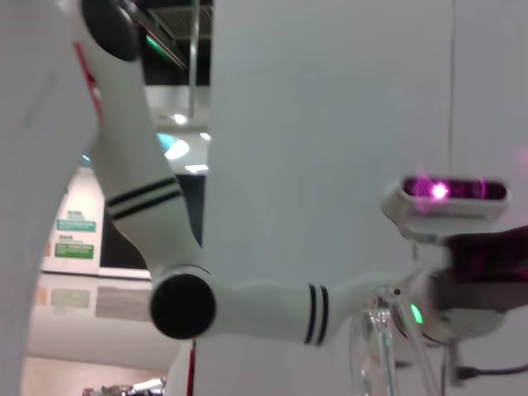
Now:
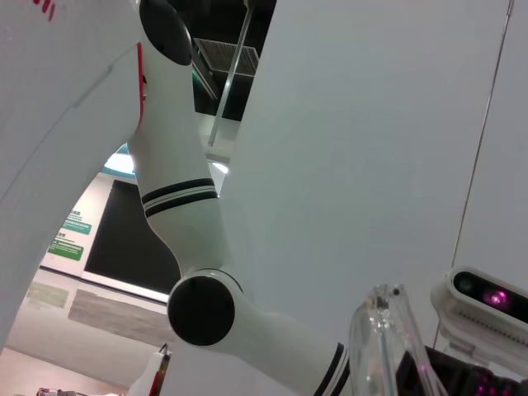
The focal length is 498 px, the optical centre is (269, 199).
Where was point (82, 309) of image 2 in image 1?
[106, 305]
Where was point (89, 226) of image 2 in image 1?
[94, 223]
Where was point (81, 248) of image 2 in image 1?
[91, 247]
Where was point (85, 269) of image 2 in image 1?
[100, 266]
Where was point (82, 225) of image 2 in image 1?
[87, 224]
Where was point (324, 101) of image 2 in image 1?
[290, 50]
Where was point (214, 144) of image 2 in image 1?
[195, 115]
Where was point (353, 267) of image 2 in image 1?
[355, 213]
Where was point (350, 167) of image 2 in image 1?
[331, 113]
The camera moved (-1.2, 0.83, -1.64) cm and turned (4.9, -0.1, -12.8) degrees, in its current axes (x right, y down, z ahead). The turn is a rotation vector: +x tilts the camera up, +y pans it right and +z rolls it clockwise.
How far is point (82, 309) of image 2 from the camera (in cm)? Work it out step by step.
In image 1: (106, 305)
Lens distortion: small
Without the rotation = (106, 305) rotated by (-4.9, 0.1, 12.8) degrees = (79, 310)
Disparity in x = 79 − 82 = -3 px, too small to triangulate
Estimated depth ≈ 402.2 cm
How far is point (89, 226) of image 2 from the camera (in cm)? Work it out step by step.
In image 1: (94, 223)
Lens distortion: small
Without the rotation = (94, 223) rotated by (-4.9, 0.1, 12.8) degrees = (88, 226)
Disparity in x = 88 − 89 = -1 px, too small to triangulate
Estimated depth ≈ 462.5 cm
